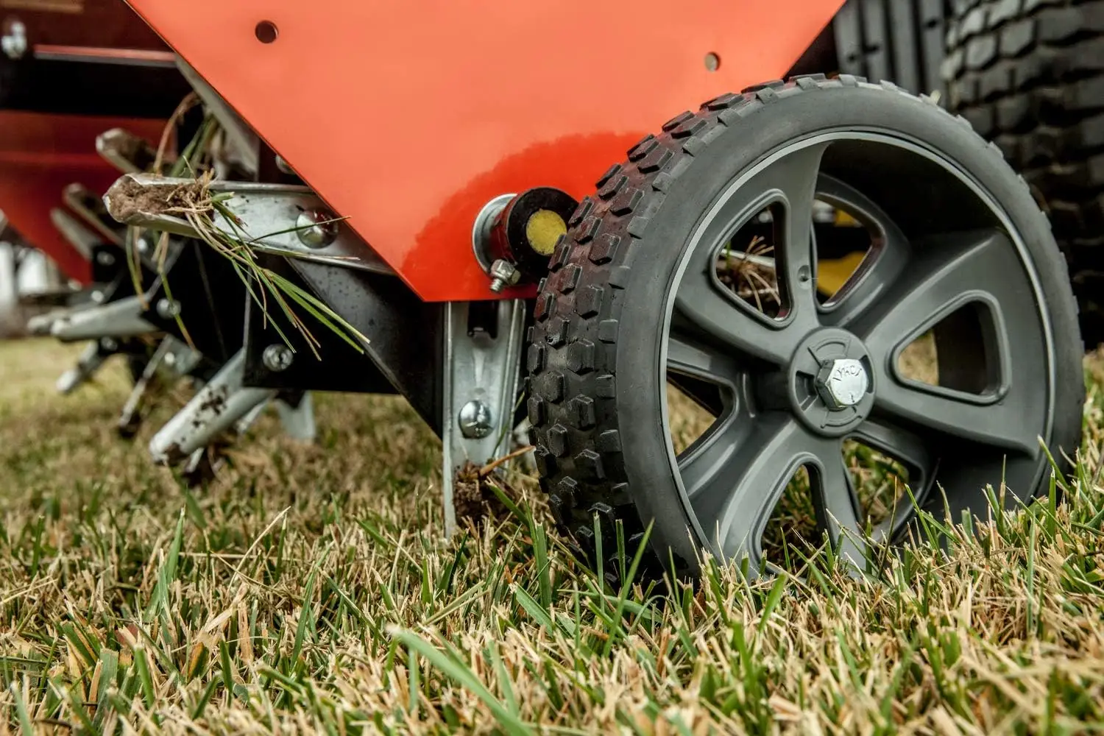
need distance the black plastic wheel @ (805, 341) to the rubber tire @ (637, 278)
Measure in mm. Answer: 88 mm
